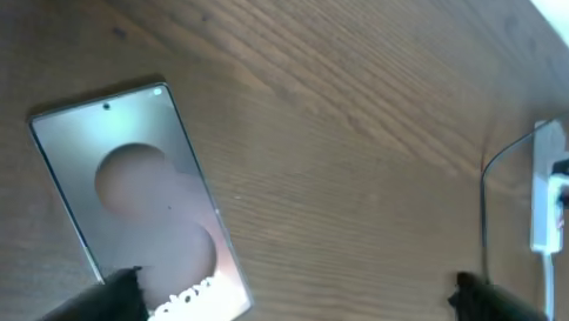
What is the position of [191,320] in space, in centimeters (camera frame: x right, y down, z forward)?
(-5.8, 10.0, 24.3)

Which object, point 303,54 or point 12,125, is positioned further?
point 303,54

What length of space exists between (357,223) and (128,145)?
0.207 m

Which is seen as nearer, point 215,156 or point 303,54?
point 215,156

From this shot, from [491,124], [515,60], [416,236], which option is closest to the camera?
[416,236]

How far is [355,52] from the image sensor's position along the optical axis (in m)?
0.356

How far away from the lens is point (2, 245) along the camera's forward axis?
19.9 centimetres

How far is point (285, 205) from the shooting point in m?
0.299

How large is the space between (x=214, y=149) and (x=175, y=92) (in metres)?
0.046

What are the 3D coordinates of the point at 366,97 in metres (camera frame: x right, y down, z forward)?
(0.079, -0.061, 0.361)

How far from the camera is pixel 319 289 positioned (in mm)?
314

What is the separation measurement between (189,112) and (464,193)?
0.350 metres

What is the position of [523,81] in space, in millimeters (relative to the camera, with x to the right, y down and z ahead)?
(378, -125, 575)

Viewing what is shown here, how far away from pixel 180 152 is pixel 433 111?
0.301m

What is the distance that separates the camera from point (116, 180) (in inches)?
8.77

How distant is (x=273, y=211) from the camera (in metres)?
0.293

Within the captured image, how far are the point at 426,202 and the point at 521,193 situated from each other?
24.1cm

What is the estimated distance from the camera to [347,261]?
13.15 inches

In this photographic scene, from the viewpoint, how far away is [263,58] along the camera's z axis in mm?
297

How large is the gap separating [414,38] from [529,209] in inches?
13.65

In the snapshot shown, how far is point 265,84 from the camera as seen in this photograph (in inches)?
11.65

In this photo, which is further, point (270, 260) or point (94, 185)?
point (270, 260)

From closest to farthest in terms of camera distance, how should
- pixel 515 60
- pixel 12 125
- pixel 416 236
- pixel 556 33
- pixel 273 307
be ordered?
pixel 12 125 → pixel 273 307 → pixel 416 236 → pixel 515 60 → pixel 556 33
